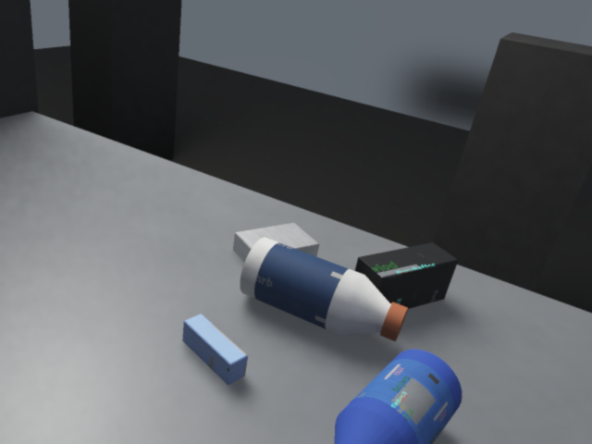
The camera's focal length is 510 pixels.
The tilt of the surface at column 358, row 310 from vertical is 26°.
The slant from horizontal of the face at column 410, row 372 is 11°.
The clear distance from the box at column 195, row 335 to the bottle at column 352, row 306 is 0.054 meters.
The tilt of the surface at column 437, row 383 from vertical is 64°.
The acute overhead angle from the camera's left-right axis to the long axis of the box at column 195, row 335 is 44°.
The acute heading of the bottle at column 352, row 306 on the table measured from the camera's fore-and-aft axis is 70°.
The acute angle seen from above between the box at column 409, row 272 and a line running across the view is 32°.
